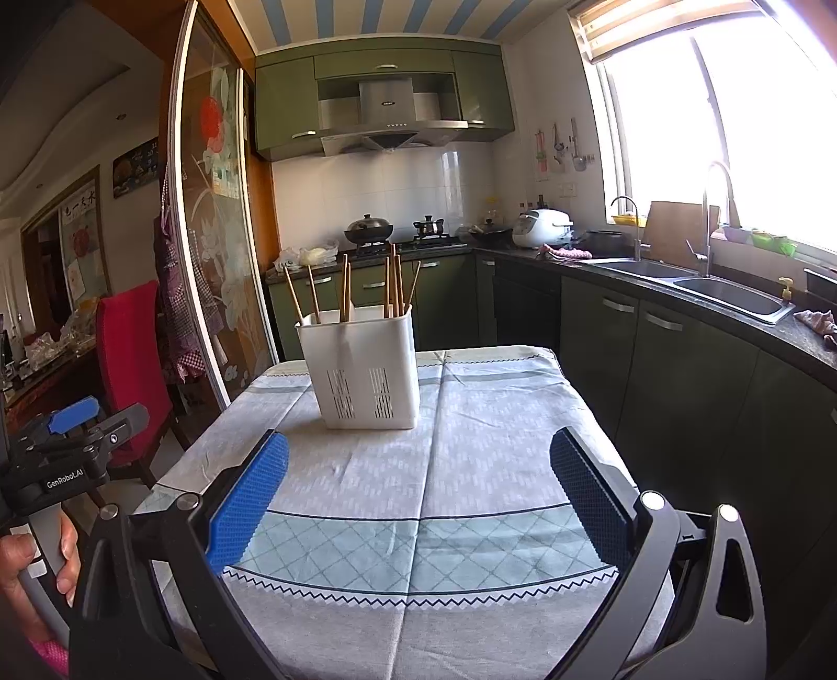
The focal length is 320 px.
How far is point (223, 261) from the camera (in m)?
1.176
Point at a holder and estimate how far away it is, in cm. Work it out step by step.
Location: (361, 366)
Endpoints: (309, 376), (416, 365)
Apparent span = sqrt((416 - 309)**2 + (376 - 365)**2) = 108 px
Real span ~ 14.1 cm
Distance from the camera = focal length * real span / apparent span = 320 * 14.1 / 108 = 41.8 cm
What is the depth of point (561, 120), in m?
1.455
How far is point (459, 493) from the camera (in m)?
0.308
